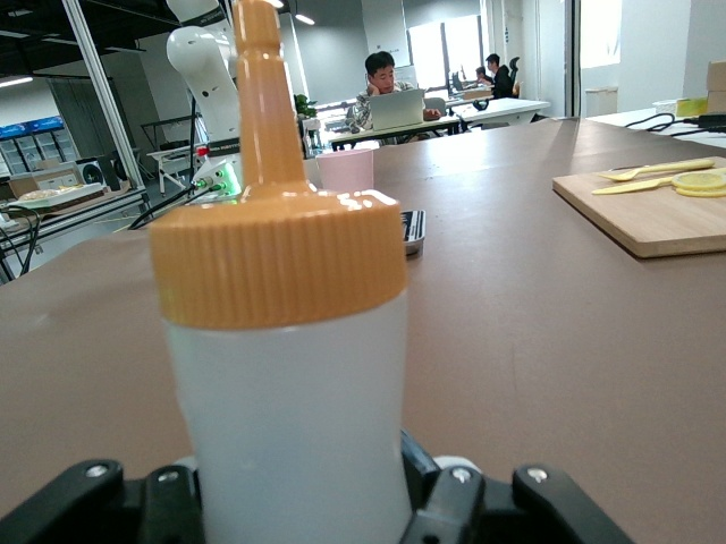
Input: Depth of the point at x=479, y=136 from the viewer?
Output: 1.513 m
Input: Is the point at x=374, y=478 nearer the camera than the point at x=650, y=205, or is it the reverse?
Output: the point at x=374, y=478
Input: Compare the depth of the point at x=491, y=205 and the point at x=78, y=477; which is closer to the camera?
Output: the point at x=78, y=477
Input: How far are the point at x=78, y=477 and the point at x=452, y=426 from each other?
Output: 0.192 m
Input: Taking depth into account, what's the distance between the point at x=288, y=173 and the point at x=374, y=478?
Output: 0.064 m
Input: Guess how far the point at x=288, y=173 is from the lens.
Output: 0.087 m
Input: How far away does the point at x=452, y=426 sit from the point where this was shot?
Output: 0.246 m
